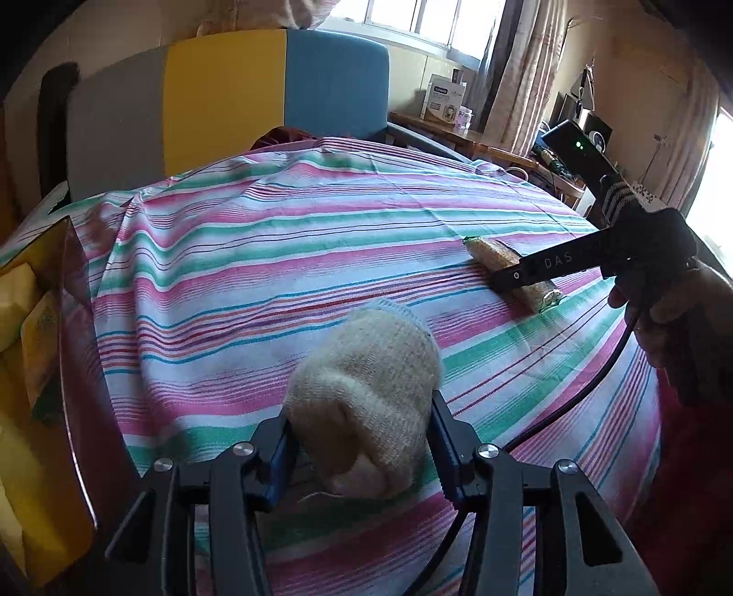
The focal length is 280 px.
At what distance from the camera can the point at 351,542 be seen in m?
0.086

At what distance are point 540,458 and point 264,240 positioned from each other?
0.251 metres

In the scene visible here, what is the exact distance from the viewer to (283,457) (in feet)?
0.258

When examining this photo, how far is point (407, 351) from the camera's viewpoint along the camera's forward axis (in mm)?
102

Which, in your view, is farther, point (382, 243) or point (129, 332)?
point (382, 243)

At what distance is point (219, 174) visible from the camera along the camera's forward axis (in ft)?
0.948

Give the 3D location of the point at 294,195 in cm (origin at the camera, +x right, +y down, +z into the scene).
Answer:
(-7.8, -14.0, 28.5)

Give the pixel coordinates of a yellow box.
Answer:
(41, 320)

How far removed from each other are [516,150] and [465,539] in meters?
1.781

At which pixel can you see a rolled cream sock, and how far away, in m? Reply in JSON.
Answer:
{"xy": [367, 394], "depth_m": 0.087}

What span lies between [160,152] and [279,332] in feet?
2.770

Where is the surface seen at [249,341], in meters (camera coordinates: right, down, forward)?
(-0.064, 0.011, 0.147)

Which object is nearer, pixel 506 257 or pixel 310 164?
pixel 506 257

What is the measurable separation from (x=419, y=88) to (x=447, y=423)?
152.9cm

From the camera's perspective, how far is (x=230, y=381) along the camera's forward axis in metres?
0.128

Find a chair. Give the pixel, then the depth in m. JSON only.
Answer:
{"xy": [228, 106], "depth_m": 0.571}

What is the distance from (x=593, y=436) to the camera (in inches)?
5.22

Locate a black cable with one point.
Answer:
(581, 394)

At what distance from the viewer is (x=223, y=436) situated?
0.340 ft

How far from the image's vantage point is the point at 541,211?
45.6 centimetres

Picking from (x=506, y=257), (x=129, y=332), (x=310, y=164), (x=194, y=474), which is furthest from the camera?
(x=310, y=164)
